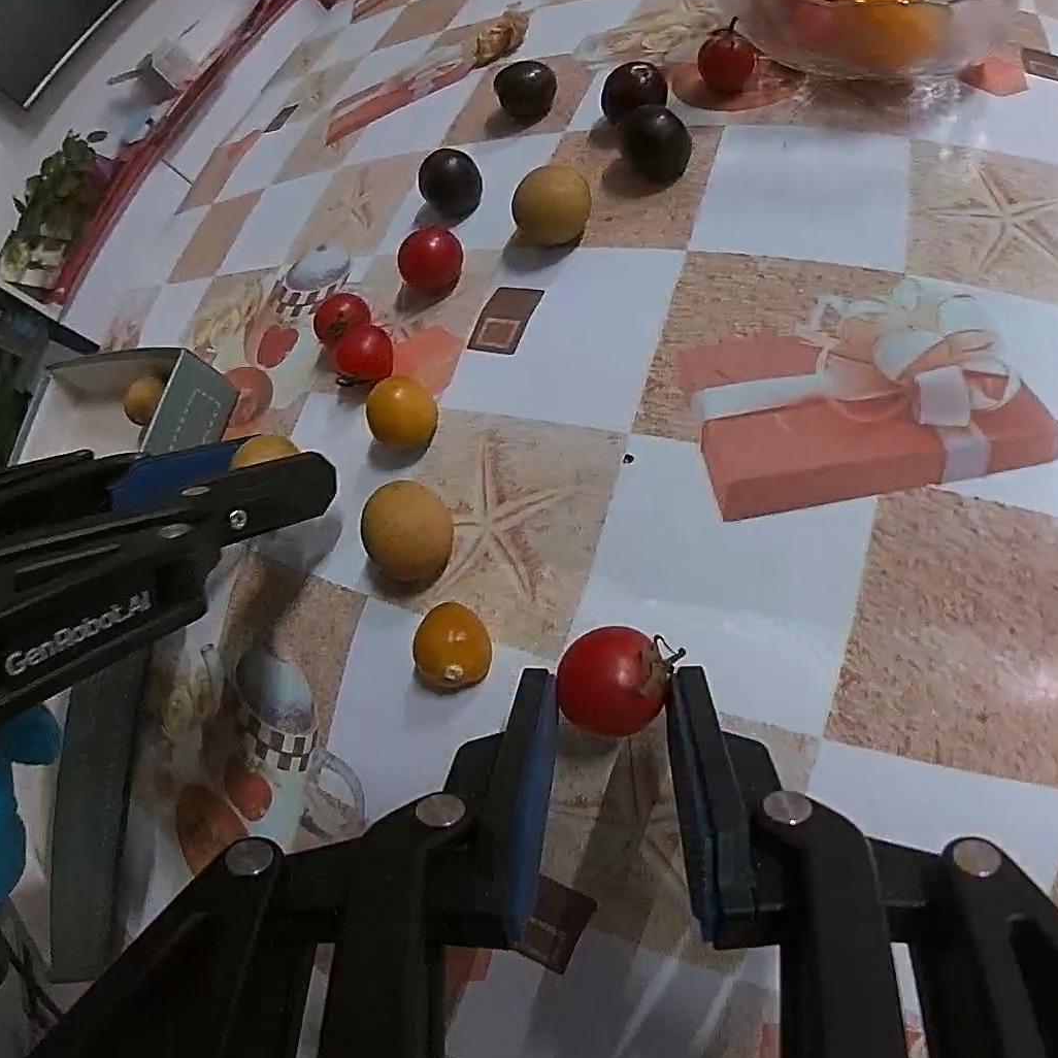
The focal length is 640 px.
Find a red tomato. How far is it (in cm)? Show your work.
Position in the image: (615, 680)
Endpoints: (595, 736), (629, 627)
Apparent span = √((629 − 595)² + (736 − 627)²) = 114 px
True span ≈ 2.2 cm
Distance = focal length × true span / apparent span = 640 × 2.2 / 114 = 12.4 cm
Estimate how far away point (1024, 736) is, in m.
0.116
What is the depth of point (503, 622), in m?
0.165
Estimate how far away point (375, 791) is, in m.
0.164
